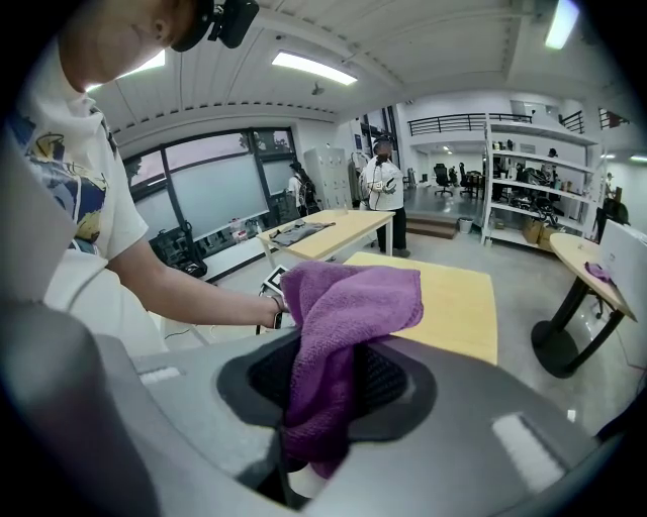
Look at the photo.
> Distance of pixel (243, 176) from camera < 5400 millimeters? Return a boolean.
True
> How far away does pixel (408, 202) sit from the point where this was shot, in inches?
Roughly 148.5 inches
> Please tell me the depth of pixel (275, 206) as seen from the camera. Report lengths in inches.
Roughly 123.2 inches
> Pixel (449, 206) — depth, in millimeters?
Roughly 3146 millimeters
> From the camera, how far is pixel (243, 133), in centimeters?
Roughly 222.7 centimeters
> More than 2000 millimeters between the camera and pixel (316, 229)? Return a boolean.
False
